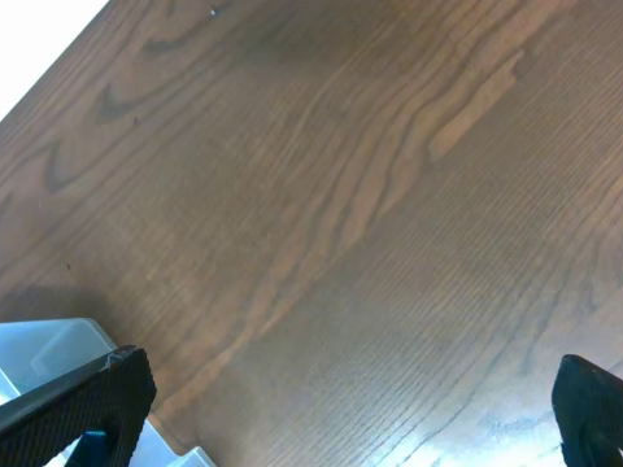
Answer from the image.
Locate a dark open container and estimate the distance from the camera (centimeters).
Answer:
Not in frame.
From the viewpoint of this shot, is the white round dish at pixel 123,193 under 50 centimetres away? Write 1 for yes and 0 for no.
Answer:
White round dish not visible.
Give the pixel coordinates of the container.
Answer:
25,350
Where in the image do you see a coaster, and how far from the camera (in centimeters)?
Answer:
Not found.
